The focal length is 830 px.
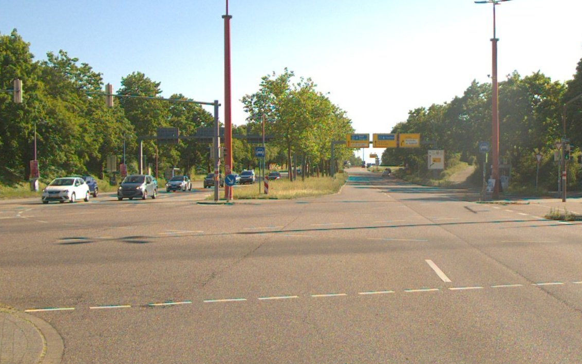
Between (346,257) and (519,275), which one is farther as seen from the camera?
(346,257)

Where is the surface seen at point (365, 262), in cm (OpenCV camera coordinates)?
(132, 136, 1468)

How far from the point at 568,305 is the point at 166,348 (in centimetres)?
514

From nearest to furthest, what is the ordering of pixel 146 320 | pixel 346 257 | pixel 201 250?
pixel 146 320 < pixel 346 257 < pixel 201 250

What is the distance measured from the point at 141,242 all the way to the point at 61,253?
279 cm

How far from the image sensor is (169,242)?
19109 mm

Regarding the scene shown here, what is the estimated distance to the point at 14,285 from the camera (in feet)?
39.7

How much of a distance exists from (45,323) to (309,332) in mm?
2892

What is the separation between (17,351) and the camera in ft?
25.1

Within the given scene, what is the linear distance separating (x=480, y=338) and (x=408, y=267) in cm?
607

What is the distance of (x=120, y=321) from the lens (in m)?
9.25

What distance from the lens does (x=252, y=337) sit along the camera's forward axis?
8.17 meters

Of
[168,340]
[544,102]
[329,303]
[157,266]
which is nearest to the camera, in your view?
[168,340]

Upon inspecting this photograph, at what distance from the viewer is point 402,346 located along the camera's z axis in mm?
7683

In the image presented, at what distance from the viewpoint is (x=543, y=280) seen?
1228 centimetres

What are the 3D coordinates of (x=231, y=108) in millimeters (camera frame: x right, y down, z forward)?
(-3421, -4055, 48252)

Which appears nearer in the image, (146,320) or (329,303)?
(146,320)

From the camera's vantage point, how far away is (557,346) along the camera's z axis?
7639 mm

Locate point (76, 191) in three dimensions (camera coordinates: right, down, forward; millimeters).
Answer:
(-12375, 516, 49151)

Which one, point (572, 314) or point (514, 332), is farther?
point (572, 314)

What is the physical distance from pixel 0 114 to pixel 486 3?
126ft

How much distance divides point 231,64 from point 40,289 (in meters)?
37.5

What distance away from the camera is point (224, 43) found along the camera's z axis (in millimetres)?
48168
